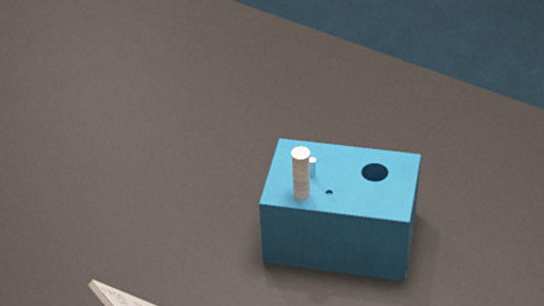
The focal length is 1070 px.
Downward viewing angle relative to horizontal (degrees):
42
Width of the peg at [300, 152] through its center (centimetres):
1.3
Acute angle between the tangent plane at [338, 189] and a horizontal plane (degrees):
1
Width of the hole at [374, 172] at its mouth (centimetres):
2.1
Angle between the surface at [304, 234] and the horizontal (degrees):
90
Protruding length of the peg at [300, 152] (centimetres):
4.3
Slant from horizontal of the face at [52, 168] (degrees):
0
